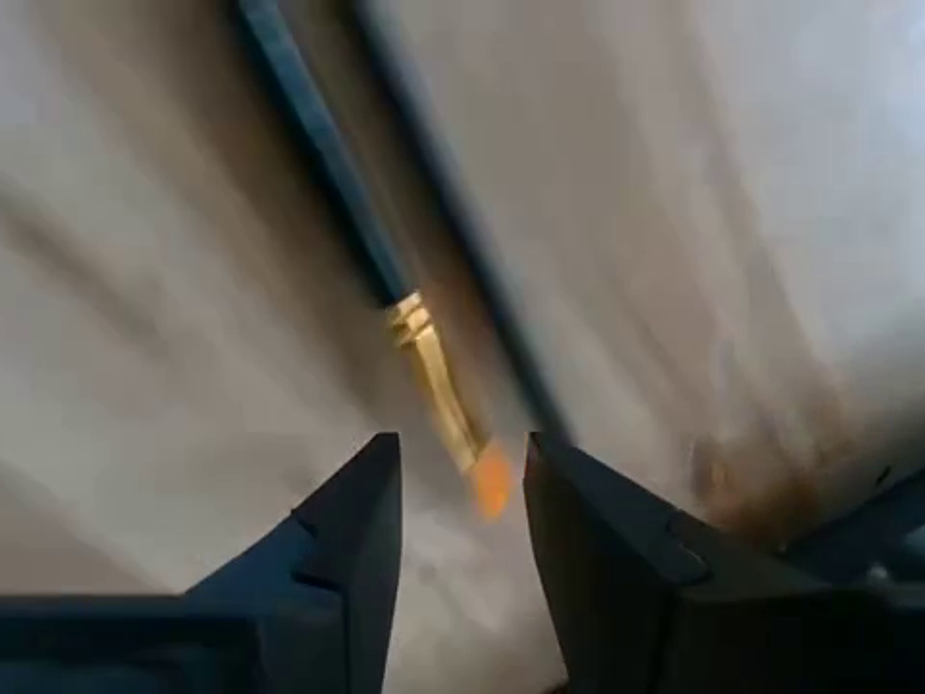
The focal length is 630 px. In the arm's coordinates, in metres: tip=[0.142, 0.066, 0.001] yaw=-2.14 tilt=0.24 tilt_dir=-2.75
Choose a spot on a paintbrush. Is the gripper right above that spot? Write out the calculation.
Paintbrush: pixel (475, 452)
Where the gripper would land: (451, 402)
Error right in the picture ≈ 0.006 m
Error up in the picture ≈ -0.014 m
Picture right, in the arm's axes = (cos(yaw), sin(yaw)) = (cos(-2.14), sin(-2.14)) = (-0.539, -0.842)
Picture up, in the arm's axes = (-sin(yaw), cos(yaw)) = (0.842, -0.539)
Move = error right * picture right + error up * picture up = 0.006 * (-0.539, -0.842) + (-0.014) * (0.842, -0.539) = (-0.015, 0.002) m
Goal = tip + move = (0.142, 0.066) + (-0.015, 0.002) = (0.127, 0.068) m
Distance to move = sqrt((-0.015)^2 + 0.002^2) = 0.015 m
Lined up (within 0.02 m)? 0.015 < 0.02, so yes
